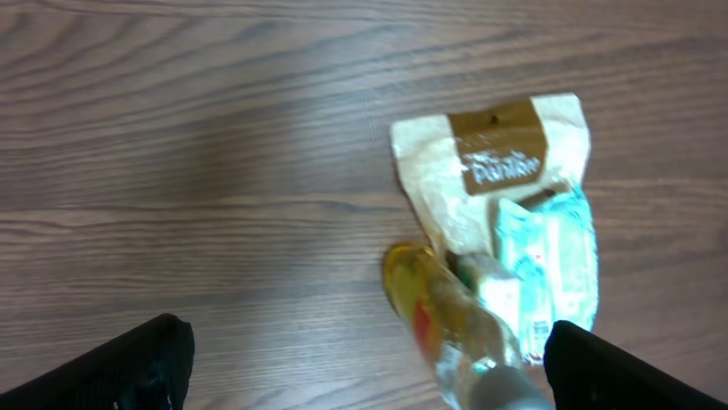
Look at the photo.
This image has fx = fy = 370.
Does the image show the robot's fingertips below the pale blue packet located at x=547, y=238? yes
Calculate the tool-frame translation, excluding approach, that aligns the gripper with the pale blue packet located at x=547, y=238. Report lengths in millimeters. 131 mm to the right / 65 mm down
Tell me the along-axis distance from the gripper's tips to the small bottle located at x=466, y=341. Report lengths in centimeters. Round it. 6 cm
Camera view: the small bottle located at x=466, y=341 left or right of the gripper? right
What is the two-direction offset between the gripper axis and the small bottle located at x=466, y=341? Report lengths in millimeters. 50 mm to the right / 65 mm down
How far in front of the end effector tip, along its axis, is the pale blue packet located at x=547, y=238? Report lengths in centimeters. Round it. 16 cm
